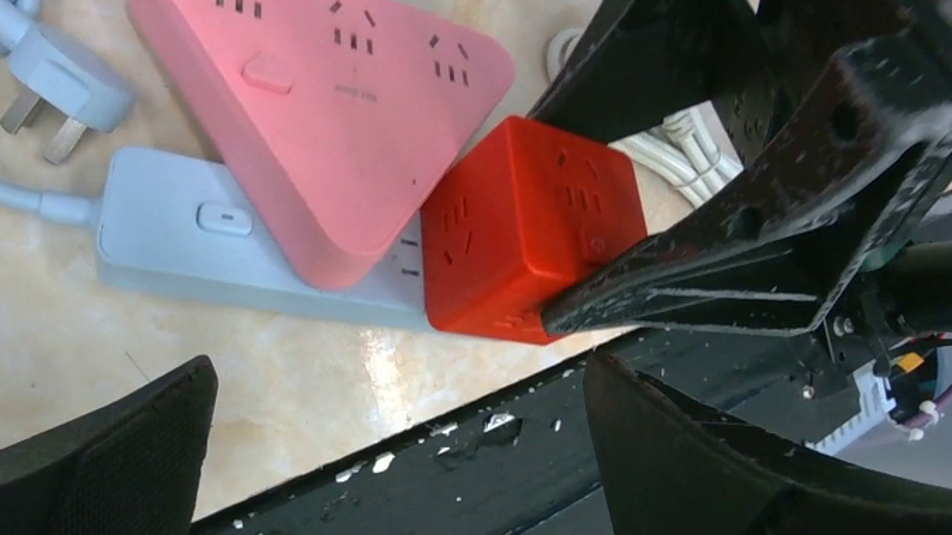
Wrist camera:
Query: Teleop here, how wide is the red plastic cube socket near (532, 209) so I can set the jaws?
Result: about 84 mm
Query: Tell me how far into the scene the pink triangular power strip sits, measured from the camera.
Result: about 208 mm
